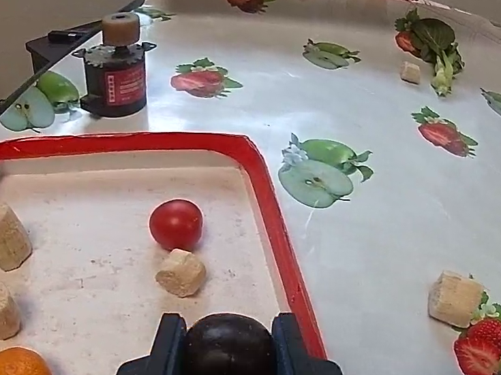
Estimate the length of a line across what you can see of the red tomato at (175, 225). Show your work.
Actual span ≈ 3.3 cm
Opposite edges: (148, 225), (202, 225)
Span in the image = 202 - 148 = 54 px
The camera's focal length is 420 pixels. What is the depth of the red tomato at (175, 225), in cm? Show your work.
Depth = focal length * actual span / span in the image = 420 * 3.3 / 54 = 25.7 cm
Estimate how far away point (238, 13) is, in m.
0.576
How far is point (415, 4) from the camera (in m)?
0.542
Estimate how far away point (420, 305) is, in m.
0.254
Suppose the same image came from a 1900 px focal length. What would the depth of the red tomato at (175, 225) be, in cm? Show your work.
Depth = focal length * actual span / span in the image = 1900 * 3.3 / 54 = 116.1 cm
